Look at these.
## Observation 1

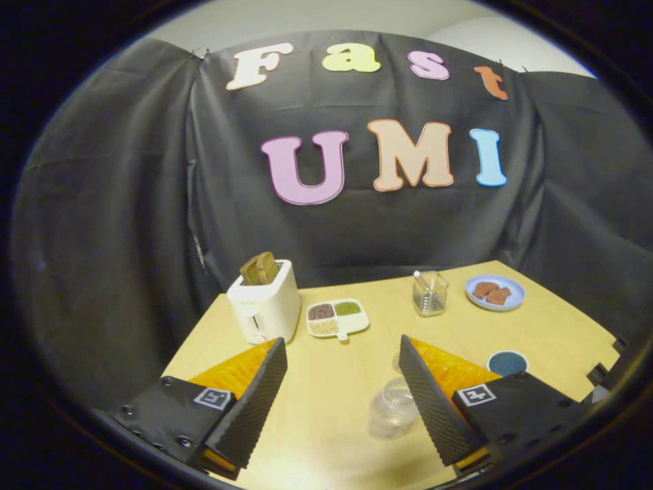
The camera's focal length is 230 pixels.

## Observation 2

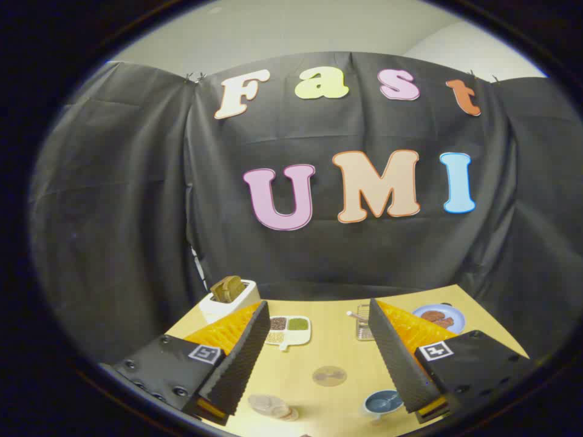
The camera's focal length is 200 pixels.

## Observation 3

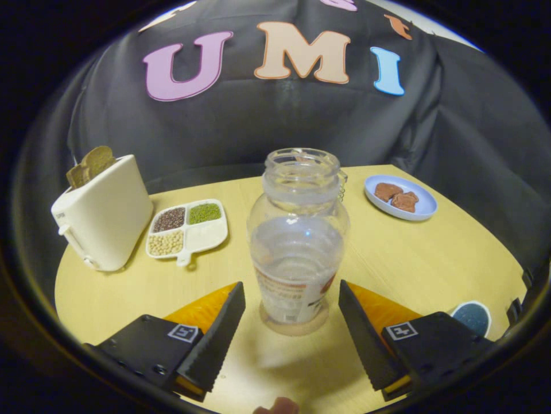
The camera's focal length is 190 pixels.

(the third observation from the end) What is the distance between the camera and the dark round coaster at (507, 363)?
about 22.9 cm
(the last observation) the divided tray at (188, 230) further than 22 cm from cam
yes
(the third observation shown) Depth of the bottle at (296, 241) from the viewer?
about 9.7 cm
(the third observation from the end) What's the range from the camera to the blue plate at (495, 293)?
about 50.8 cm
